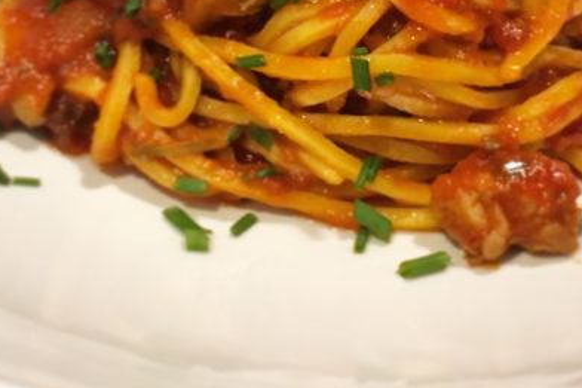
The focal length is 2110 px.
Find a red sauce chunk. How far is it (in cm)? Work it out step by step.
Location: (508, 202)
Edge pixels: (431, 196), (576, 207)
Size in the image = √((576 - 431)² + (207 - 196)²) = 145 px
Real size ≈ 2.5 cm
Distance from the camera = focal length × real size / size in the image = 2110 × 2.5 / 145 = 36.4 cm
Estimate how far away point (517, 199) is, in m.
0.362
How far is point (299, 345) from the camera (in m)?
0.343
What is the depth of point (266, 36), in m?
0.402
